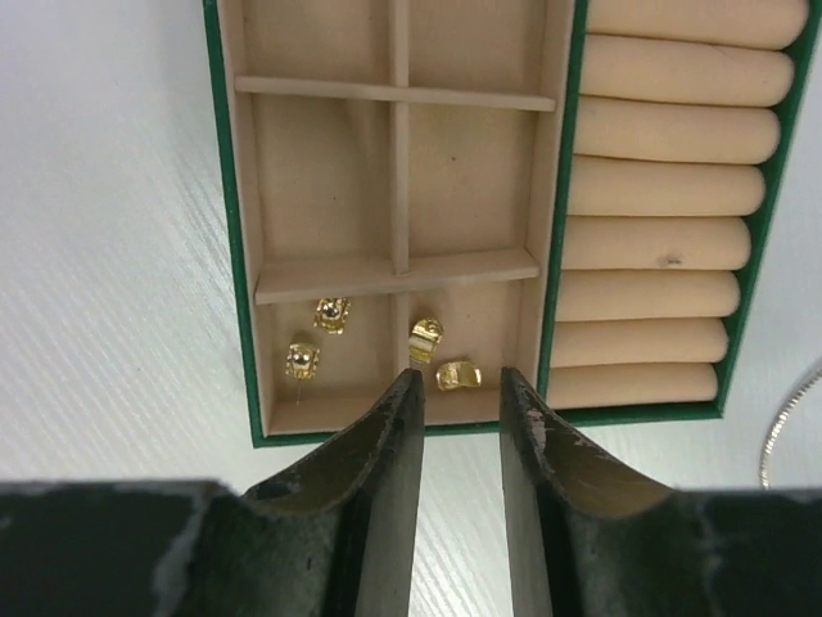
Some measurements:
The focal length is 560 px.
forward distance from the fingertips along the tool axis to the tiny stud earring at [332, 311] (centimeters) = 2.6
hand lateral shift for the tiny stud earring at [332, 311] (centimeters) = left by 3.9
